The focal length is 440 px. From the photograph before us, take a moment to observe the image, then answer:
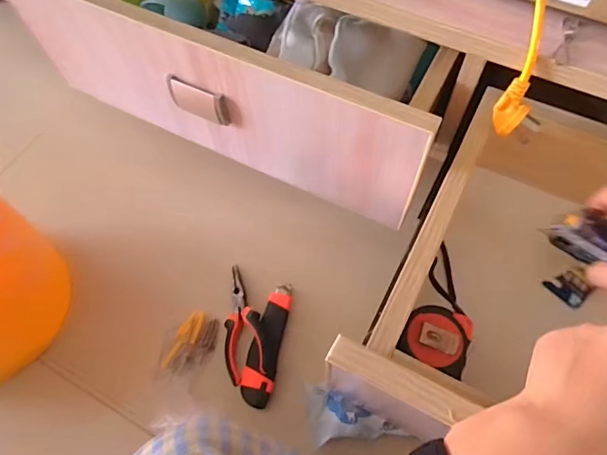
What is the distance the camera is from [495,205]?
0.484 meters

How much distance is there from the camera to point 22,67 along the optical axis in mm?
1189

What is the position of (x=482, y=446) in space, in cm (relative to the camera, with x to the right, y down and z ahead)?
(9.7, 11.9, 24.1)

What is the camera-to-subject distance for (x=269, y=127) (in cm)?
47.3

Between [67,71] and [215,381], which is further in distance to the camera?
[67,71]

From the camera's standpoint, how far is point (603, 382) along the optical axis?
0.241 m

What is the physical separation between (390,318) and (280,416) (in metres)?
0.257

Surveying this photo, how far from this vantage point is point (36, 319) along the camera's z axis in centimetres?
49.5

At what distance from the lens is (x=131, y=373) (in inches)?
30.03

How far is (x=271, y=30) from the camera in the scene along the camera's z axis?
48.5 centimetres

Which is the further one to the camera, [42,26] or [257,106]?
[42,26]

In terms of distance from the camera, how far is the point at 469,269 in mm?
499

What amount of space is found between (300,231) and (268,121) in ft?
1.460

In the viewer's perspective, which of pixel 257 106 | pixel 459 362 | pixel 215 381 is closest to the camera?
pixel 459 362

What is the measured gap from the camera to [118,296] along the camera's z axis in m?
0.757

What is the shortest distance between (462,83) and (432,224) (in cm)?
16.6

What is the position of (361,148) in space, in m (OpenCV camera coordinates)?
(0.056, -0.076, 0.425)

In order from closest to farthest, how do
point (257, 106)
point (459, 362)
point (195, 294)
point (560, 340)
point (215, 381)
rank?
1. point (560, 340)
2. point (459, 362)
3. point (257, 106)
4. point (215, 381)
5. point (195, 294)

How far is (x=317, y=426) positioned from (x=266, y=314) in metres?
0.146

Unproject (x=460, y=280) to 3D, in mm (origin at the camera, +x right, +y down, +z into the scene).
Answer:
(178, 60, 504)

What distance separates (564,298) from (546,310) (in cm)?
2.4

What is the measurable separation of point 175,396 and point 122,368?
27.2cm
